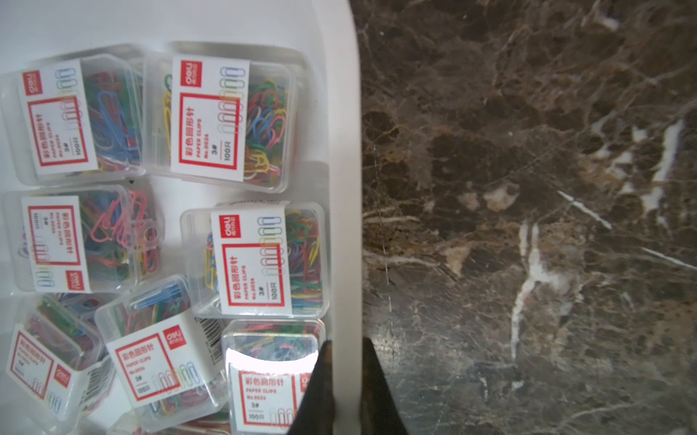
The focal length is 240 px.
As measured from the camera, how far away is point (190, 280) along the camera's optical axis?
0.125 meters

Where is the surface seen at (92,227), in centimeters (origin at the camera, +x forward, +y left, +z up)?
(12.2, 12.8, -0.5)

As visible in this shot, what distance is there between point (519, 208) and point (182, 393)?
19.1 centimetres

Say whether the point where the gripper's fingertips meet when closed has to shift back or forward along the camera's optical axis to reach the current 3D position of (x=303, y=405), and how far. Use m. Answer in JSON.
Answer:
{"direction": "back", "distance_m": 0.030}

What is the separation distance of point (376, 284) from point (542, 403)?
11.0 centimetres

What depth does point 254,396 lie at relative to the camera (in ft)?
0.391

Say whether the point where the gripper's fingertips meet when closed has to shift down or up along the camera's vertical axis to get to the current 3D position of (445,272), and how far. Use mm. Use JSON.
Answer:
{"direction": "up", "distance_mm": 23}

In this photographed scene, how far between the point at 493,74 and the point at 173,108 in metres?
0.148

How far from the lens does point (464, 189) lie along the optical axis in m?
0.125

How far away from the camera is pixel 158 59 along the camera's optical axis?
117 mm

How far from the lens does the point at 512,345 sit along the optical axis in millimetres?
132

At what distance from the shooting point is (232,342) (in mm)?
120

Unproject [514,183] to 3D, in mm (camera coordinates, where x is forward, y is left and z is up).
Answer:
(122, -84, 15)

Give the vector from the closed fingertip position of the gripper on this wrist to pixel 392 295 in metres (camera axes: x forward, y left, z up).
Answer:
(0.042, -0.025, 0.009)

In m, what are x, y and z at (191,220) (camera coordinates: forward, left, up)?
(0.119, 0.076, -0.002)

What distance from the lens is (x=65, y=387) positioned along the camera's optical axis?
13.1cm

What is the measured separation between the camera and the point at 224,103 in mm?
106

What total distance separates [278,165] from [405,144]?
0.064 metres

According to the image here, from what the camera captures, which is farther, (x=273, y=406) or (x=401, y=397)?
(x=401, y=397)

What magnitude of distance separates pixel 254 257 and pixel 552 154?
149 millimetres

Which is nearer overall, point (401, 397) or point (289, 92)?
point (289, 92)

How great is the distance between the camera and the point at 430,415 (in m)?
0.143

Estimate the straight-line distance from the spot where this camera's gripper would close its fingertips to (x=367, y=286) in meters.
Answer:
0.046

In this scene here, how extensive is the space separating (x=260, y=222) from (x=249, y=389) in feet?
0.255

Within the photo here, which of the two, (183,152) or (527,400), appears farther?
(527,400)
